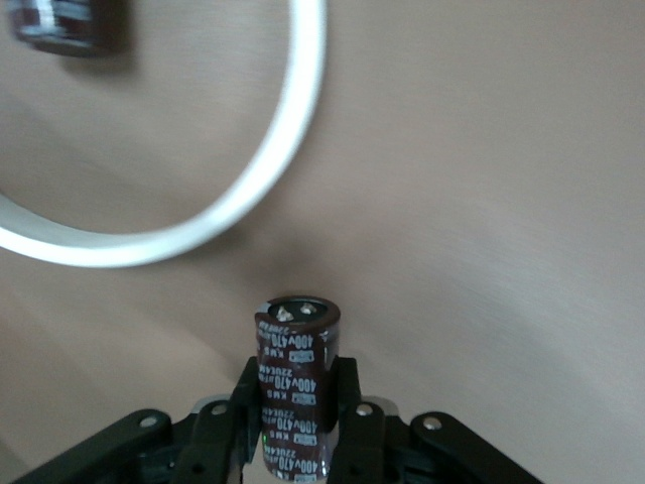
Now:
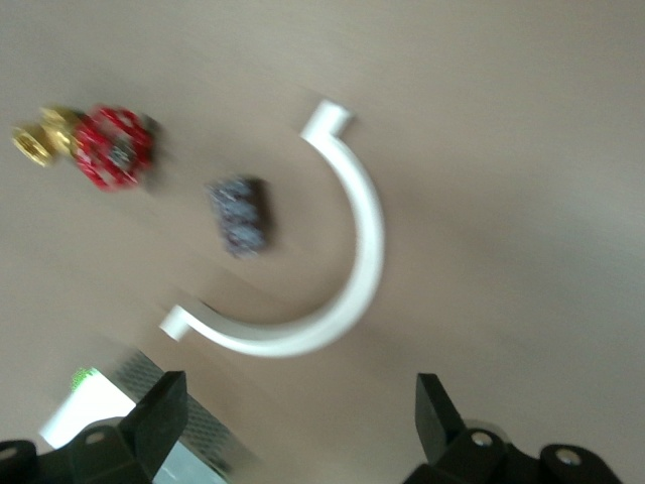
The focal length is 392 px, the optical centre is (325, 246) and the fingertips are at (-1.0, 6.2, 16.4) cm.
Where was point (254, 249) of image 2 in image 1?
[72, 49]
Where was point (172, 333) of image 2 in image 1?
out of view
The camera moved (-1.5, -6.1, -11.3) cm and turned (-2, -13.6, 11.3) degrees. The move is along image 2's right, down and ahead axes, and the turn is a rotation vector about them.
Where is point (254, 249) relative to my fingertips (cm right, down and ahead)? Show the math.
Same point in image 1: (72, 49)
Lens distortion: small
Without the rotation = (72, 49) rotated by (2, 13.6, -11.3) degrees = (155, 96)
Disparity in y = 96 - 249 = -153 px
Pixels from centre = 96 - 246 = -150 px
Depth = (focal length · move down - pixels from centre · move ahead) / disparity = (392 · (-6.1) - (-150) · (-11.3)) / (-153) = (-2391.2 - 1695) / (-153) = -4086.2 / (-153) = 26.7 cm
Right of the camera = (x - centre x) · depth / focal length = (254 - 325) · 26.7 / 392 = -4.8 cm
Down from the camera = (y - centre y) · depth / focal length = (249 - 246) · 26.7 / 392 = 0.2 cm
Offset = (right, down, depth) - fingertips = (-4.8, 0.2, 26.7) - (-1.0, 6.2, 16.4) = (-3.8, -6.0, 10.3) cm
If I closed now, would that point be between the fingertips? no
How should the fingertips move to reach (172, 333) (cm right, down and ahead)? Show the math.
Same point in image 1: out of view, so can't triangulate
Depth by eye ≈ 27.7 cm
Right of the camera = (x - centre x) · depth / focal length = (172 - 325) · 27.7 / 392 = -10.8 cm
Down from the camera = (y - centre y) · depth / focal length = (333 - 246) · 27.7 / 392 = 6.1 cm
Offset = (right, down, depth) - fingertips = (-10.8, 6.1, 27.7) - (-1.0, 6.2, 16.4) = (-9.8, -0.1, 11.3) cm
If I closed now, would that point be between the fingertips? no
